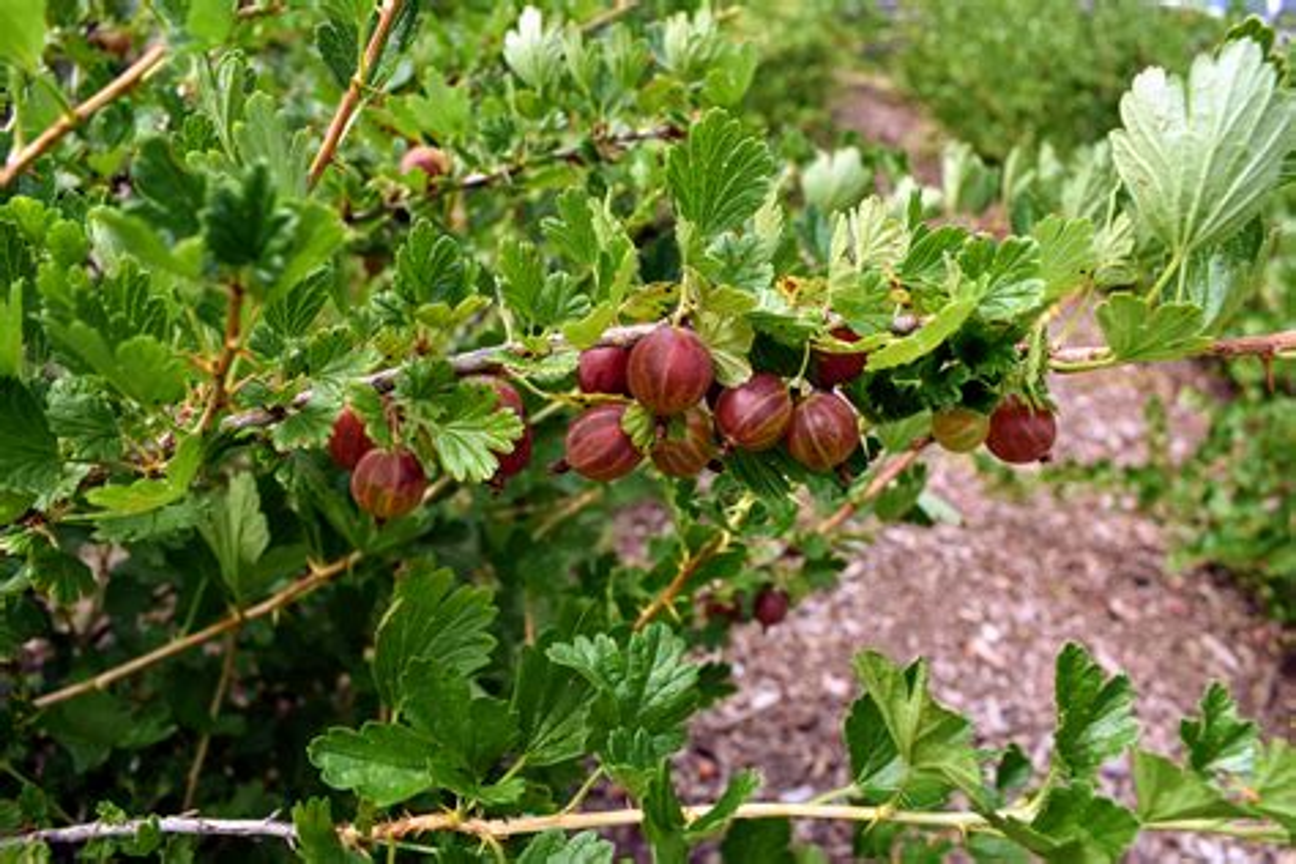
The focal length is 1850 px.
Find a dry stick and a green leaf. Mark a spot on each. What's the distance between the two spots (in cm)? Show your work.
Dry stick: at (206, 632), depth: about 53.0 cm
Green leaf: at (906, 736), depth: about 41.8 cm
Offset across the image: about 18.5 cm
Depth offset = 53.0 - 41.8 = 11.2 cm
Total distance = sqrt(offset across the image^2 + depth offset^2) = sqrt(18.5^2 + 11.2^2) = 21.6 cm
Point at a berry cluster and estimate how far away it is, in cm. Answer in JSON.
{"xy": [690, 419], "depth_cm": 39.5}
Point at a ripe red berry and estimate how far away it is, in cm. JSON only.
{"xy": [523, 441], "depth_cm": 41.3}
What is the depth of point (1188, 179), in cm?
38.0
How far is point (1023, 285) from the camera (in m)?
0.371
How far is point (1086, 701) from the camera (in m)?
0.419
